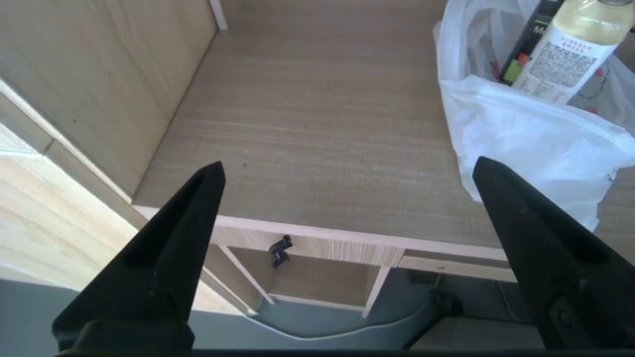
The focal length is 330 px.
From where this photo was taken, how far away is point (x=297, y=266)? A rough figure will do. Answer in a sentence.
The distance from the camera to point (x=297, y=266) is 94 cm.
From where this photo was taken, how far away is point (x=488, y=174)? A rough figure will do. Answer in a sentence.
The distance from the camera to point (x=488, y=174) is 12 cm.
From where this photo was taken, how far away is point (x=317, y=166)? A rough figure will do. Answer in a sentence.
The distance from the camera to point (x=317, y=166) is 39 cm.
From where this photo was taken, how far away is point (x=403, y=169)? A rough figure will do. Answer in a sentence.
The distance from the camera to point (x=403, y=169) is 39 cm.
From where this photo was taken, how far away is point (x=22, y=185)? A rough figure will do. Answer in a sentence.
The distance from the camera to point (x=22, y=185) is 33 cm.
